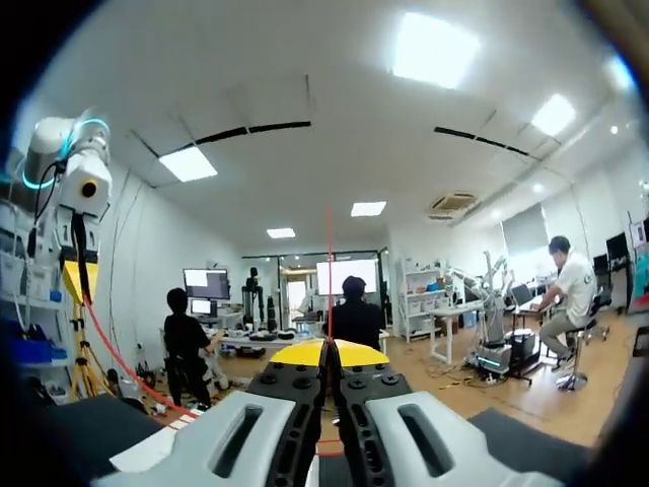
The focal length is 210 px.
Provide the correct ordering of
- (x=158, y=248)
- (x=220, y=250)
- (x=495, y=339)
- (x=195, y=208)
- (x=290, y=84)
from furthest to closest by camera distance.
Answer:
(x=220, y=250), (x=195, y=208), (x=158, y=248), (x=495, y=339), (x=290, y=84)

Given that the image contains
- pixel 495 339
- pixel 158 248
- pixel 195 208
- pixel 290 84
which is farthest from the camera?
pixel 195 208

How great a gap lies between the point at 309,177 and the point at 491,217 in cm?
453.1

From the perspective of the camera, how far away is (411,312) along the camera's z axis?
4161mm

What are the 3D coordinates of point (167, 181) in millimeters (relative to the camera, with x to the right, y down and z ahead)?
(-2232, -924, 2214)

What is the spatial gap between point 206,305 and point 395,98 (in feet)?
9.594

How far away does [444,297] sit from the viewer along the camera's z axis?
13.827 ft

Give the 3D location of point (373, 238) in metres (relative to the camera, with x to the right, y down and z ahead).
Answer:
(1.183, -0.253, 5.711)

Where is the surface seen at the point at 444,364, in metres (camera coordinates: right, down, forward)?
(1.563, 1.586, 2.293)

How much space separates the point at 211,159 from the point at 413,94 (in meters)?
2.208

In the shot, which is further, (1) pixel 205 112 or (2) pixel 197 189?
(2) pixel 197 189

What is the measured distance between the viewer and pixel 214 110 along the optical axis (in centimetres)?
136.1

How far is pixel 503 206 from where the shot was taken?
350.5 centimetres

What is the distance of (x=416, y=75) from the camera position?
1.112 m

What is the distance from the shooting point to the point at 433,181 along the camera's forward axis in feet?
9.278

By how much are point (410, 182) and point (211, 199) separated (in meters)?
3.070

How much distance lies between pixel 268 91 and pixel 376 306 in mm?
1904

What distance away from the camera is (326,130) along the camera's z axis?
1.868 meters

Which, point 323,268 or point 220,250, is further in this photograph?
point 220,250

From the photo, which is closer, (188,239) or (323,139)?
(323,139)

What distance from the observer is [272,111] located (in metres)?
1.532

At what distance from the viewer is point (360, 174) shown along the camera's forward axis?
2.697 m

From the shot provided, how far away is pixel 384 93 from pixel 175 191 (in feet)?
9.859
